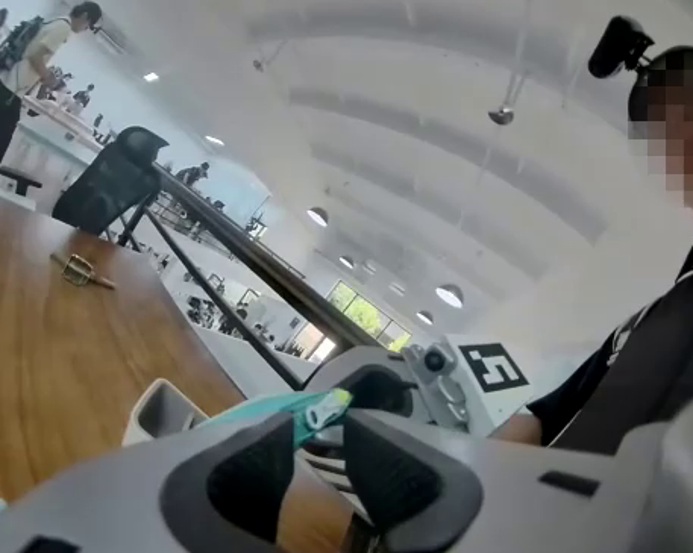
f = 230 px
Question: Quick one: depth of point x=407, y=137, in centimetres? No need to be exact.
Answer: about 316 cm

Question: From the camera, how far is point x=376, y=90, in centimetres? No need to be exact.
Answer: about 281 cm

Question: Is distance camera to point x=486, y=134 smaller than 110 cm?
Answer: no

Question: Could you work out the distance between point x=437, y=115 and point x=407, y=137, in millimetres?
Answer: about 584 mm

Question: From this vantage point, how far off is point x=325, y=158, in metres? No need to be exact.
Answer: about 4.94 m

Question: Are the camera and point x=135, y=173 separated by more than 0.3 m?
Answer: yes

